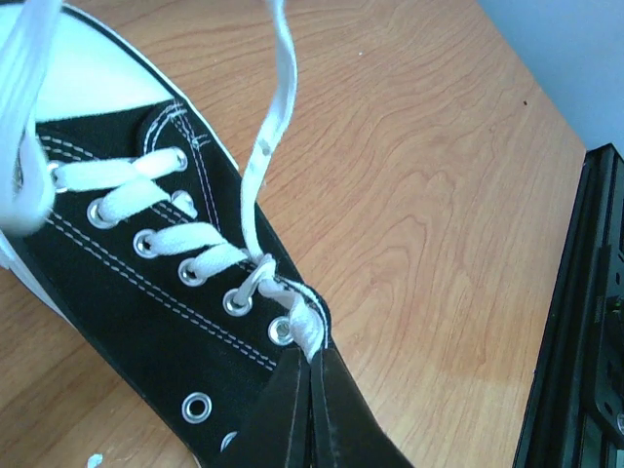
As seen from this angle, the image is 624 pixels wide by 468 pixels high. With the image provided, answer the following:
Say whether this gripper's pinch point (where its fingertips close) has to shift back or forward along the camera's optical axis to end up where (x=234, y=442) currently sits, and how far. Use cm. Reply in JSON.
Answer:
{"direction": "back", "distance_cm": 3.9}

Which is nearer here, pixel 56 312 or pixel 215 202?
pixel 56 312

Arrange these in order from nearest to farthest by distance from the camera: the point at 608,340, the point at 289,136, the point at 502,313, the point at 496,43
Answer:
the point at 289,136 < the point at 502,313 < the point at 608,340 < the point at 496,43

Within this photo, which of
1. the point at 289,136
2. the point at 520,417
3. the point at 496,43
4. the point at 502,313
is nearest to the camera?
the point at 289,136

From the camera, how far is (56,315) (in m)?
0.134

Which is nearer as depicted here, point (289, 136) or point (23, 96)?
point (23, 96)

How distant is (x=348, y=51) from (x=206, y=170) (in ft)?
0.604

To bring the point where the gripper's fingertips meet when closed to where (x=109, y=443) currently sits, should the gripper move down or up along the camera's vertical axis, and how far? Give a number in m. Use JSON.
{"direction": "down", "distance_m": 0.037}

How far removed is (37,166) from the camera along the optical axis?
0.110 metres

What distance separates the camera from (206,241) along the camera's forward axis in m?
0.122

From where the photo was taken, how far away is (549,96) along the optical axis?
525mm

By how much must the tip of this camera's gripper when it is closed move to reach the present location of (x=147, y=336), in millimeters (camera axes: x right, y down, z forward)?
(-51, -3, 23)

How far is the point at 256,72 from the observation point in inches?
8.87

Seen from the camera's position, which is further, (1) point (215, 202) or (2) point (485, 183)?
(2) point (485, 183)

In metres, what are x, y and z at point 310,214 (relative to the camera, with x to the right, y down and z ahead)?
(0.001, -0.012, 0.210)

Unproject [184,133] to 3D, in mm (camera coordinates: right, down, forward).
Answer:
(-48, -40, 149)

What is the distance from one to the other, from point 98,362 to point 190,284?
0.050 metres

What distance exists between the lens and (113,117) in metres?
0.131

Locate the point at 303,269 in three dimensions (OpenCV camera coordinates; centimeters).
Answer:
(-0.2, 1.7, 19.6)

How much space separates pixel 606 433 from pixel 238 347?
0.305 meters

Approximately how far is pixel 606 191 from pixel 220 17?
0.484 m

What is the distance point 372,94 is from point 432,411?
21.4 centimetres

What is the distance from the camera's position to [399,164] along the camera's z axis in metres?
0.267

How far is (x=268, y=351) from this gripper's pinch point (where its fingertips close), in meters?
0.034

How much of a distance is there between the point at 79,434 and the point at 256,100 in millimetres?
177

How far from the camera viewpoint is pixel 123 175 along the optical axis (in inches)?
4.70

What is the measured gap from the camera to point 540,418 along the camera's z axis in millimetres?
256
